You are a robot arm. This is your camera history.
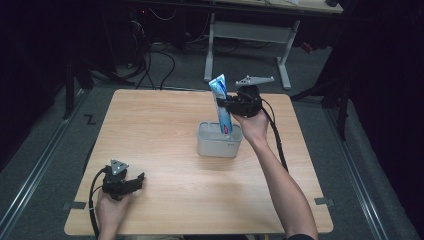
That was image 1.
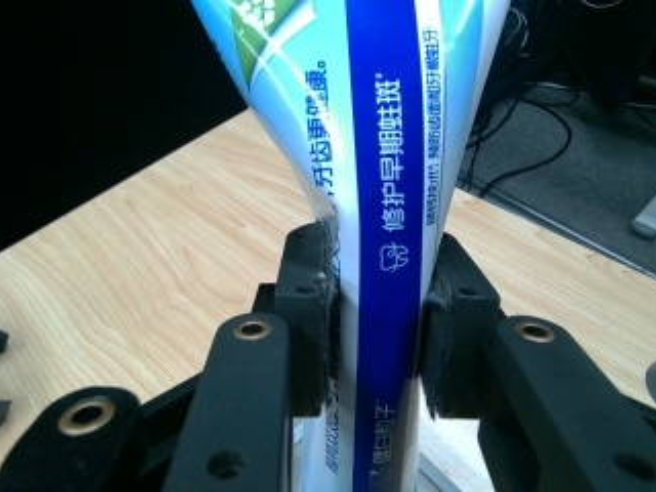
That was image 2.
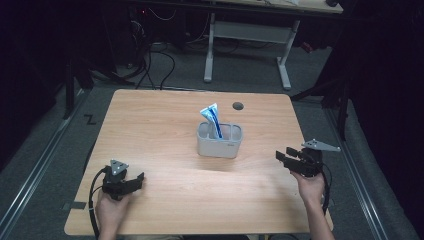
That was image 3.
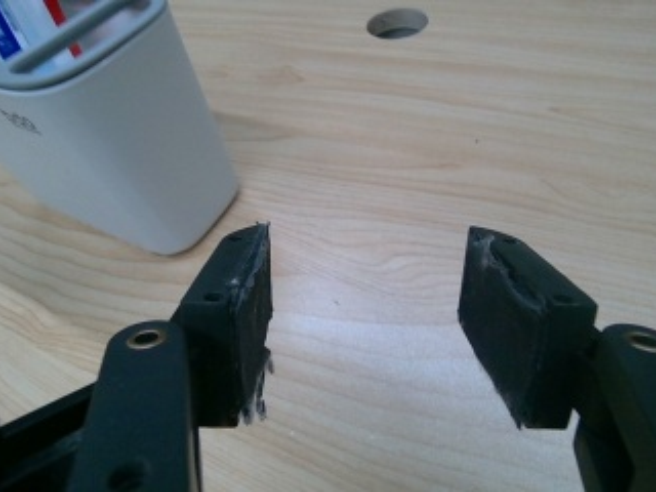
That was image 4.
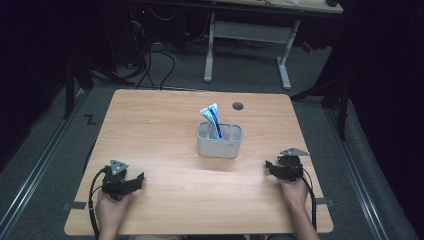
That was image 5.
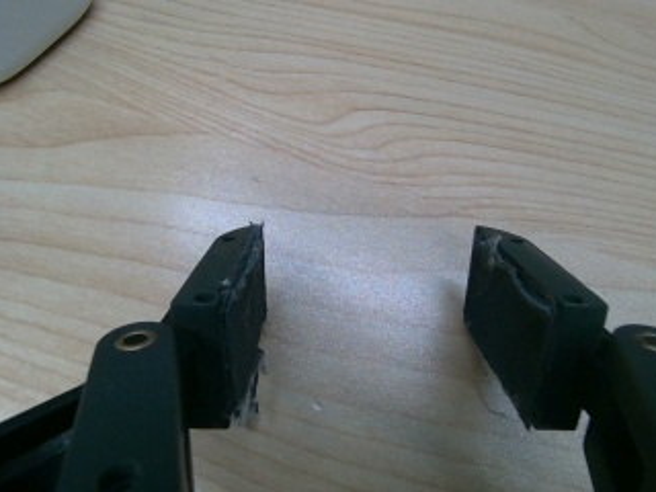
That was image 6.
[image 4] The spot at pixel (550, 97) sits 10.9 inches from the camera.
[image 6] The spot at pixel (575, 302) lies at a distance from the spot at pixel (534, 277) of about 0.3 inches.
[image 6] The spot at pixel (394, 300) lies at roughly 4.4 inches from the camera.
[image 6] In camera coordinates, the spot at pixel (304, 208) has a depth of 4.9 inches.
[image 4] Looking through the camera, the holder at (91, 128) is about 7.0 inches away.
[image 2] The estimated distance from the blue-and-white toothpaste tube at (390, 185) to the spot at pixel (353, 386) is 1.6 inches.
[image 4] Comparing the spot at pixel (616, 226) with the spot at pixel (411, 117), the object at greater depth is the spot at pixel (411, 117).
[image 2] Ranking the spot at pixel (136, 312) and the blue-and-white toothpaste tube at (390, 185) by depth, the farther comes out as the spot at pixel (136, 312).
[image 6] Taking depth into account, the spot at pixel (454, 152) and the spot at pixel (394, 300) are 2.0 inches apart.
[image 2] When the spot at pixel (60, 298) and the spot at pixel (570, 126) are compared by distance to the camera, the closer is the spot at pixel (60, 298).
